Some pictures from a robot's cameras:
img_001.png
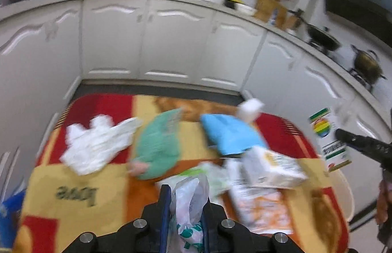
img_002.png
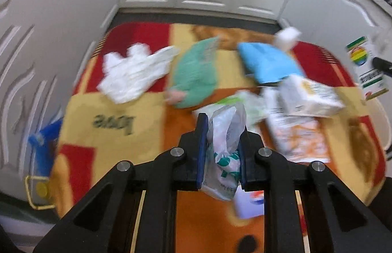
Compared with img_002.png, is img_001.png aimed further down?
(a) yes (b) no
b
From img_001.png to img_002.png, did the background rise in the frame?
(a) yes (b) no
a
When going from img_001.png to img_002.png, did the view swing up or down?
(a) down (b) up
a
